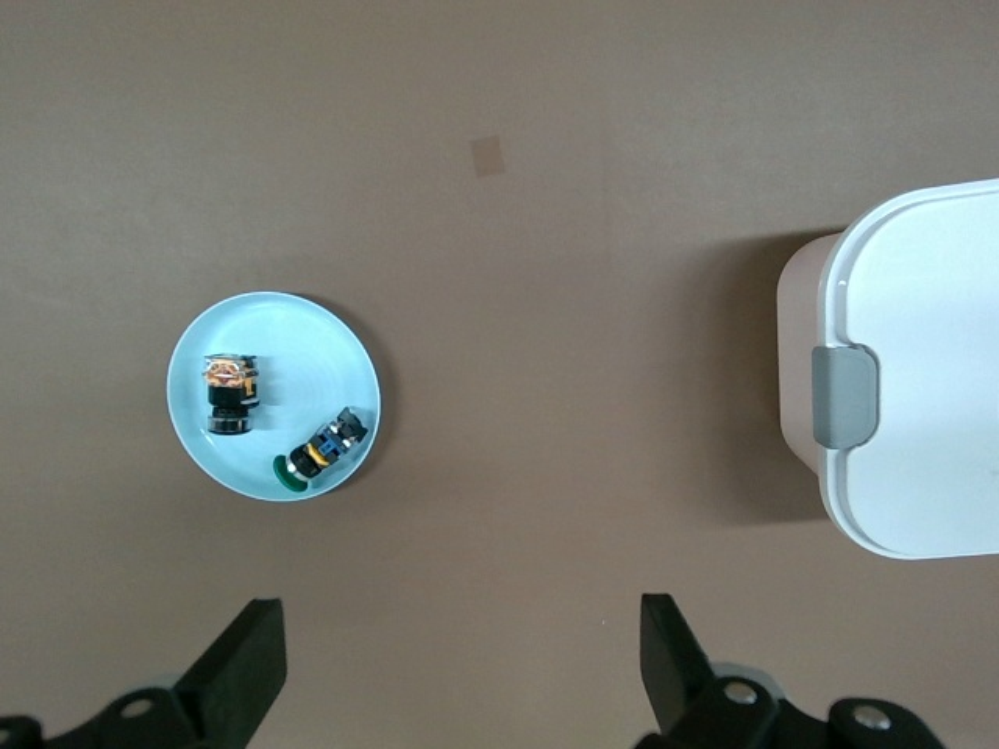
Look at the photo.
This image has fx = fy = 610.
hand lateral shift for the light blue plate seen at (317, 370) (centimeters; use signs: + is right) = -15.3
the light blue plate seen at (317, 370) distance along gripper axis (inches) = 14.5
